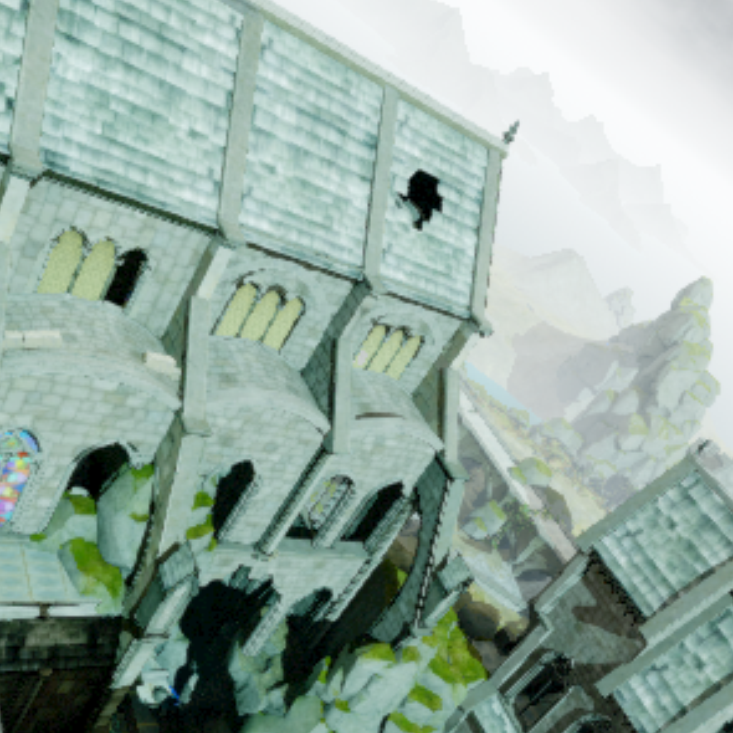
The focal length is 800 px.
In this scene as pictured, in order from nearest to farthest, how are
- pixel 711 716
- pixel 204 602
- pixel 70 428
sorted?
pixel 70 428 → pixel 711 716 → pixel 204 602

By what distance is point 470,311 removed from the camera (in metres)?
34.1

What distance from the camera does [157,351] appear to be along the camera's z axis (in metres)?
28.3

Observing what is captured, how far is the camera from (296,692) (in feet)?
119

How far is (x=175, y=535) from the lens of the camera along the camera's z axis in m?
26.5

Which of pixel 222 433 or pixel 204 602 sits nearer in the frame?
pixel 222 433

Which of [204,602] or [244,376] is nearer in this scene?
[244,376]

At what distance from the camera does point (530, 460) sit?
73124 millimetres

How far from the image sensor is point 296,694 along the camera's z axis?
3605cm

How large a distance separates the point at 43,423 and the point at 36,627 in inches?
261

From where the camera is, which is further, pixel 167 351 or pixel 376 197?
pixel 376 197

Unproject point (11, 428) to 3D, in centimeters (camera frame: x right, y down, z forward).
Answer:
(-1021, 202, 2508)

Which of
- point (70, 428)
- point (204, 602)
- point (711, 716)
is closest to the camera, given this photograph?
point (70, 428)

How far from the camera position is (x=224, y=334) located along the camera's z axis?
3061cm

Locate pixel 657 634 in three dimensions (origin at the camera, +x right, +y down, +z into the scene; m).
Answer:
(11.48, 10.58, 29.01)

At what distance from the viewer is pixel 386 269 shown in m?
31.6

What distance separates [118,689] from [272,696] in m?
10.3

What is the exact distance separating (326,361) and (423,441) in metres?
5.28

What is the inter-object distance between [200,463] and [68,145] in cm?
993

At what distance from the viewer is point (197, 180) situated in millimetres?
27152

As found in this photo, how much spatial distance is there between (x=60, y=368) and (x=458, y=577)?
1698cm

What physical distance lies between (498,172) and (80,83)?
1718 centimetres

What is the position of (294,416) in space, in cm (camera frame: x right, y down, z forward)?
(-242, 194, 2939)
